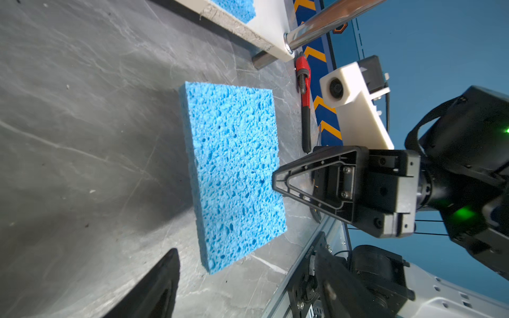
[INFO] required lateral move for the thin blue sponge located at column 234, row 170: Left.
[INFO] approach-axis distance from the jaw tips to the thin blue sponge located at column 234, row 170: 5.9 cm.
